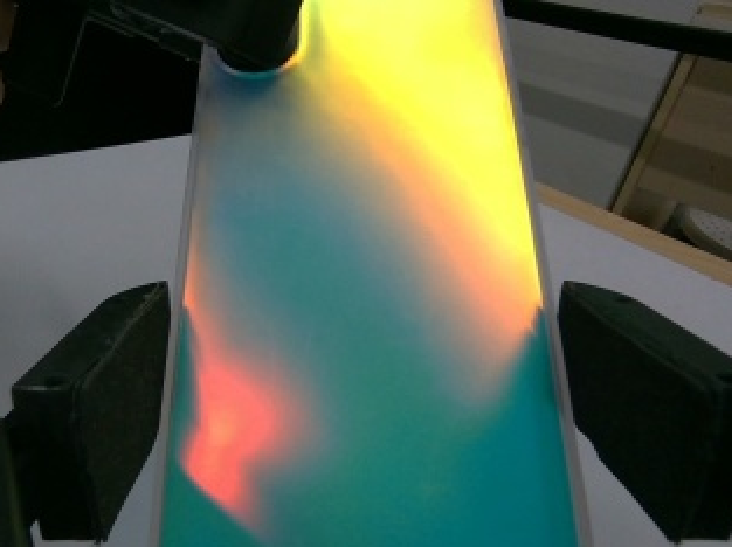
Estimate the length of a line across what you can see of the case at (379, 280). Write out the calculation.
True span ≈ 6.4 cm
Opposite edges: (178, 280), (543, 280)
Apparent span = 543 - 178 = 365 px
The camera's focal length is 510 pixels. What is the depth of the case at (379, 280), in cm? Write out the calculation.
Depth = focal length * true span / apparent span = 510 * 6.4 / 365 = 8.9 cm
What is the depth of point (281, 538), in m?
0.074
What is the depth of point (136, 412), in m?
0.074
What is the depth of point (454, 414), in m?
0.079
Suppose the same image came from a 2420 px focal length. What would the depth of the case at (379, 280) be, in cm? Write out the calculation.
Depth = focal length * true span / apparent span = 2420 * 6.4 / 365 = 42.4 cm
